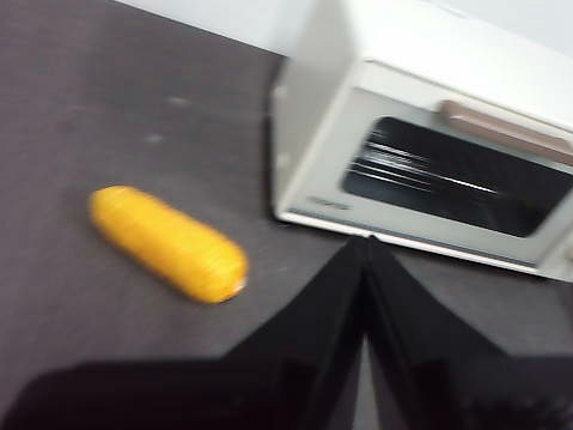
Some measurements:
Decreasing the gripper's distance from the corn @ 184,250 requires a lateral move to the left.
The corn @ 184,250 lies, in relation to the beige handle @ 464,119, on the left side of it in the image.
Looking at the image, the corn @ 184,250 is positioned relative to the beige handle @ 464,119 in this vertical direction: down.
